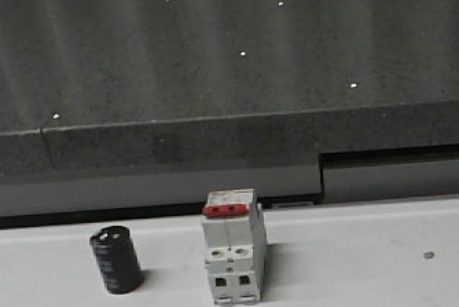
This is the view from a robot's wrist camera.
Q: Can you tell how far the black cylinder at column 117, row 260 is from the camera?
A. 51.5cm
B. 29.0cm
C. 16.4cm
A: A
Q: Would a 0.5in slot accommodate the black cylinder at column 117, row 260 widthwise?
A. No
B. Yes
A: A
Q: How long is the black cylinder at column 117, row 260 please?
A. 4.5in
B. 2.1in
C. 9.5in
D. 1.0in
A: B
